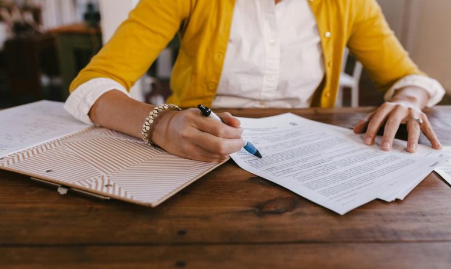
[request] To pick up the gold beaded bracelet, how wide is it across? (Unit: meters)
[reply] 0.013 m
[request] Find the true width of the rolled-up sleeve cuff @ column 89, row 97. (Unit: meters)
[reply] 0.096 m
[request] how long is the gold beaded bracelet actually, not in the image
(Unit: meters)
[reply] 0.064 m
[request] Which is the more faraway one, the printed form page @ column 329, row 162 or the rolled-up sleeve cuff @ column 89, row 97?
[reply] the rolled-up sleeve cuff
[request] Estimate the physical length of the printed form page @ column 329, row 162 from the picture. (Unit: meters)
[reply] 0.268 m
